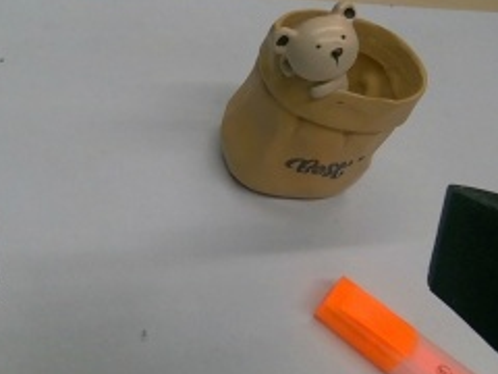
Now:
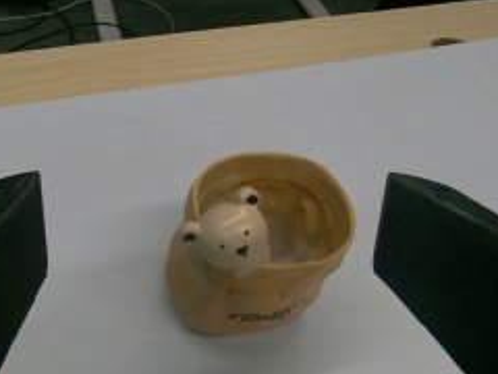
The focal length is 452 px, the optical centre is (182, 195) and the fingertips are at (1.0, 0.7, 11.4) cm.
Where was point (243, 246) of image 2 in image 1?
[338, 48]
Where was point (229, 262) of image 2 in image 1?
[318, 67]
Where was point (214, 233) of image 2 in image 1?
[310, 36]
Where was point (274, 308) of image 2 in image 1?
[334, 158]
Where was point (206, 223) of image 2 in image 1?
[301, 28]
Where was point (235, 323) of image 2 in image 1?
[290, 172]
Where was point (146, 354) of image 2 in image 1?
[192, 199]
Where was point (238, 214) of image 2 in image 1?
[334, 24]
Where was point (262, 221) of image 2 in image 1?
[355, 37]
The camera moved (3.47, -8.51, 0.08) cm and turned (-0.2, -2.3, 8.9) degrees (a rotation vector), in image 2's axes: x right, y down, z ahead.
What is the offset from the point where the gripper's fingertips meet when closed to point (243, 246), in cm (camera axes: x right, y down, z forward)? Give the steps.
Same point in image 1: (338, 48)
Lens distortion: small
Without the rotation = (338, 48) rotated by (0.2, 2.3, -8.9) degrees = (333, 20)
Shift in y = 20 − 246 = -226 px
Pixels from centre = 20 − 195 = -175 px
Depth = (focal length × move down − pixels from centre × move ahead) / shift = (452 × (-8.51) − (-175) × 0.08) / (-226) = (-3846.52 − (-14)) / (-226) = -3832.52 / (-226) = 17.0 cm
Right of the camera = (x − centre x) × depth / focal length = (243 − 182) × 17.0 / 452 = 2.3 cm
Down from the camera = (y − centre y) × depth / focal length = (246 − 195) × 17.0 / 452 = 1.9 cm
Offset = (right, down, depth) − fingertips = (2.3, 1.9, 17.0) − (1.0, 0.7, 11.4) = (1.3, 1.2, 5.6) cm
Between the fingers? no
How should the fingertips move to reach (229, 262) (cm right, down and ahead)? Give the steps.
Same point in image 1: (318, 67)
Lens distortion: small
Without the rotation = (318, 67) rotated by (0.2, 2.3, -8.9) degrees = (316, 43)
Shift in y = 43 − 262 = -219 px
Pixels from centre = 43 − 195 = -152 px
Depth = (focal length × move down − pixels from centre × move ahead) / shift = (452 × (-8.51) − (-152) × 0.08) / (-219) = (-3846.52 − (-12.16)) / (-219) = -3834.36 / (-219) = 17.5 cm
Right of the camera = (x − centre x) × depth / focal length = (229 − 182) × 17.5 / 452 = 1.8 cm
Down from the camera = (y − centre y) × depth / focal length = (262 − 195) × 17.5 / 452 = 2.6 cm
Offset = (right, down, depth) − fingertips = (1.8, 2.6, 17.5) − (1.0, 0.7, 11.4) = (0.8, 1.9, 6.1) cm
Between the fingers? no
